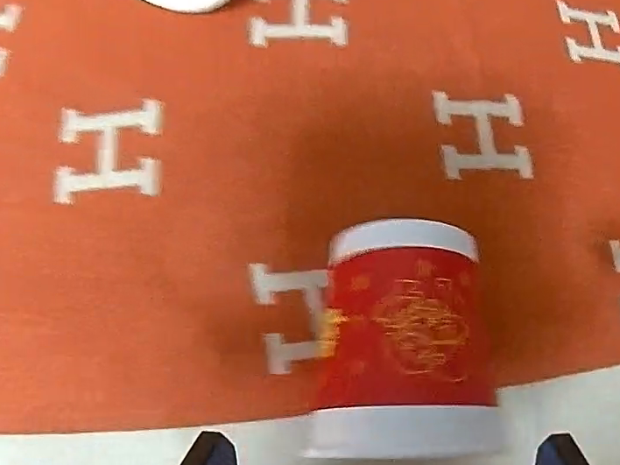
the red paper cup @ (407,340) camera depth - 17 centimetres.
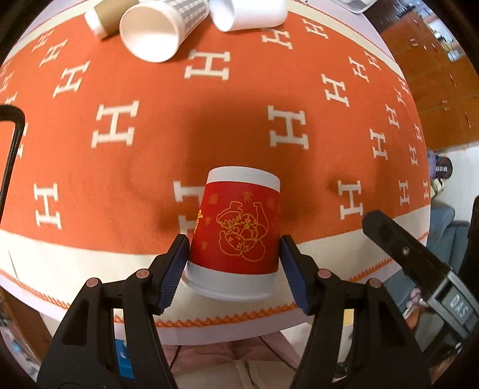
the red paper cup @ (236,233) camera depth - 10 centimetres.
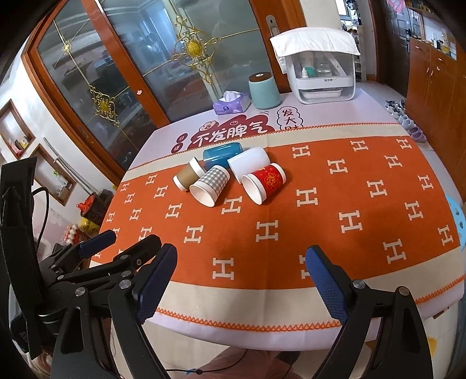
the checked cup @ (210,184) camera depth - 41 centimetres.
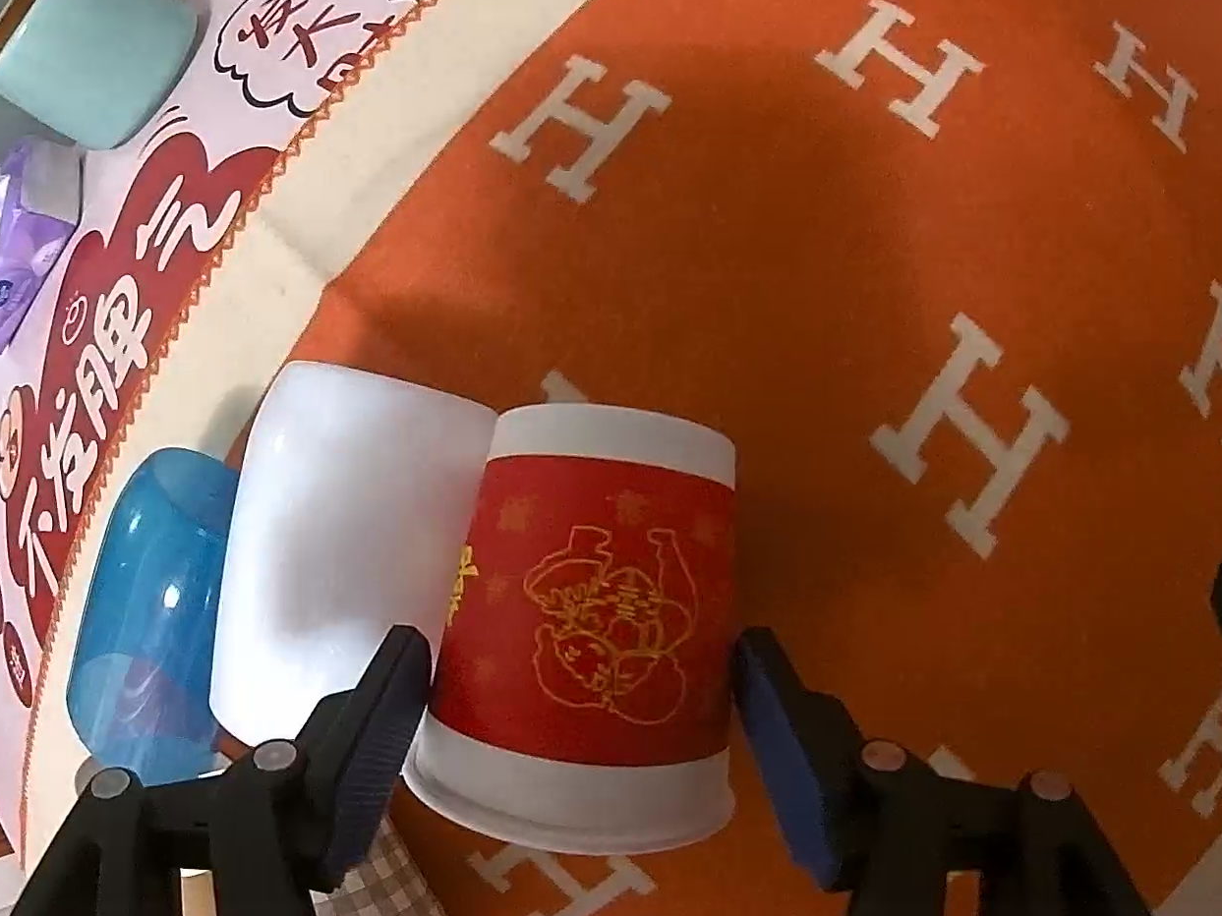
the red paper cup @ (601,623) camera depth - 10 centimetres.
